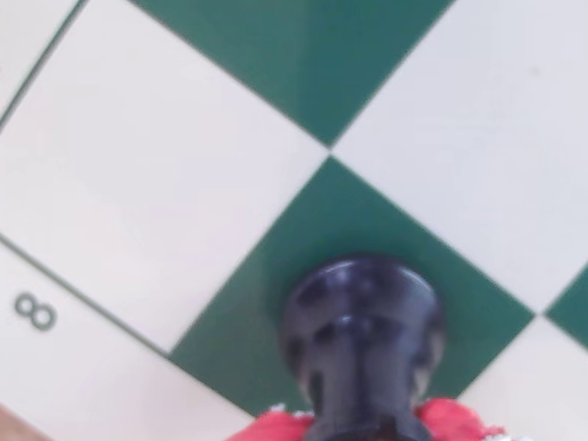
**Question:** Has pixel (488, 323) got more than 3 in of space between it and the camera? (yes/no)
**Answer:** Yes

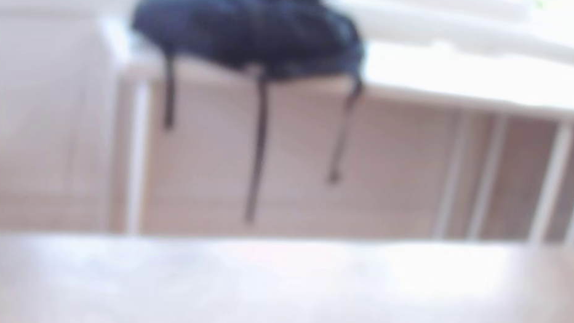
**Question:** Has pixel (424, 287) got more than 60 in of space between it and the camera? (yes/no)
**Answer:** No

